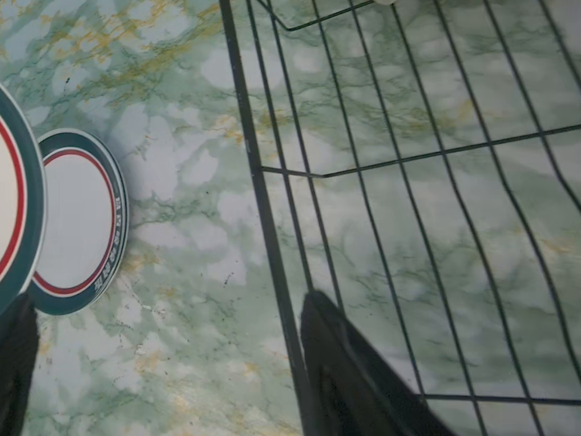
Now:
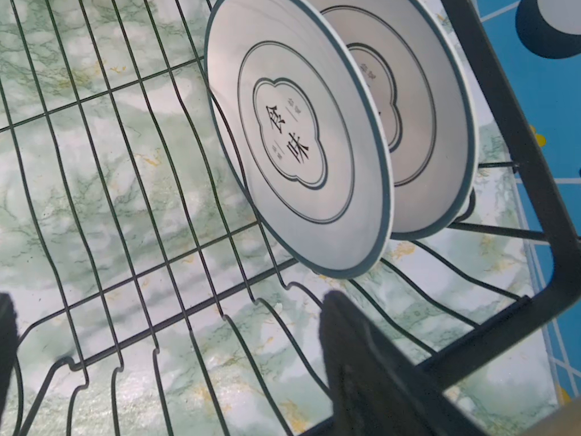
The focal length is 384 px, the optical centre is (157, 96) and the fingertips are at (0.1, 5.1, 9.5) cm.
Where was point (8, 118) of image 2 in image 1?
[354, 158]
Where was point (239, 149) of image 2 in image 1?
out of view
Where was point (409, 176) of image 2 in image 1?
out of view
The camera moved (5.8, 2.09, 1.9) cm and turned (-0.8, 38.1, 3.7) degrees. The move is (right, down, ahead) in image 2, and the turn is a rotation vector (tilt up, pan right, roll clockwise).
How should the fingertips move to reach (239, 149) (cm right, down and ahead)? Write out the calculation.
In image 1: out of view, so can't triangulate
Estimated depth ≈ 29.2 cm
Right of the camera ≈ 6.2 cm
Down from the camera ≈ 3.7 cm
From the fingertips = (right, down, depth) - fingertips = (6.2, 3.7, 29.2) - (0.1, 5.1, 9.5) = (6.1, -1.4, 19.7) cm
Would closing now pinch that exact spot? no
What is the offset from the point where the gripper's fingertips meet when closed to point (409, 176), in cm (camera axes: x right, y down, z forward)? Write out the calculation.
In image 1: out of view, so can't triangulate
Estimated depth ≈ 21.4 cm
Right of the camera ≈ 14.0 cm
Down from the camera ≈ 4.1 cm
From the fingertips = (right, down, depth) - fingertips = (14.0, 4.1, 21.4) - (0.1, 5.1, 9.5) = (13.9, -1.0, 11.9) cm
Would closing now pinch that exact spot? no
